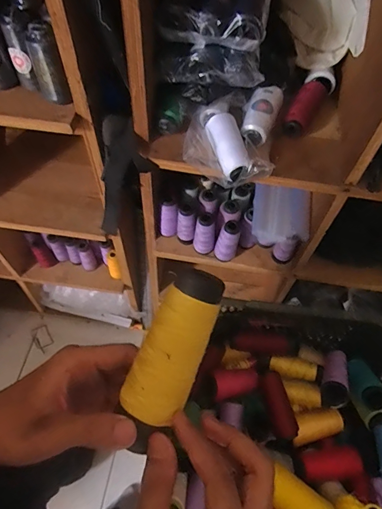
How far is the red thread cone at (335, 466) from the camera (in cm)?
63.3
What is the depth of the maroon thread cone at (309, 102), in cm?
63.9
